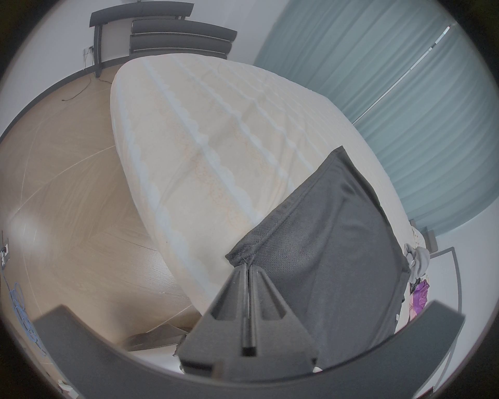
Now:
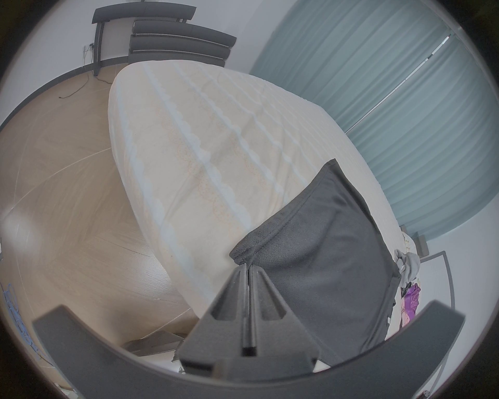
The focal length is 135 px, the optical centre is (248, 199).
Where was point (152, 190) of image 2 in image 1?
[148, 175]
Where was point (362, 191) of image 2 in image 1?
[370, 181]
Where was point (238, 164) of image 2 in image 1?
[239, 147]
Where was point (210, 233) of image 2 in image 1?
[207, 217]
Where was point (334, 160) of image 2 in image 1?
[341, 147]
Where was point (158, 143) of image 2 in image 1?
[156, 129]
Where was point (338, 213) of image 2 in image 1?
[346, 201]
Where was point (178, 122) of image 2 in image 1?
[176, 109]
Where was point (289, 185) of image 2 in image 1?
[294, 170]
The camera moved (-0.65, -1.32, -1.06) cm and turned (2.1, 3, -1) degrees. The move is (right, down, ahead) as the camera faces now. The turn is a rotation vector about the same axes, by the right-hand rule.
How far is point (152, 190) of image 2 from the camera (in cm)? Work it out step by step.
In image 1: (148, 175)
Lens distortion: too large to triangulate
Estimated depth ≈ 12.0 cm
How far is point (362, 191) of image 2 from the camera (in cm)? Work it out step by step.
In image 1: (370, 181)
Lens distortion: too large to triangulate
Estimated depth ≈ 42.2 cm
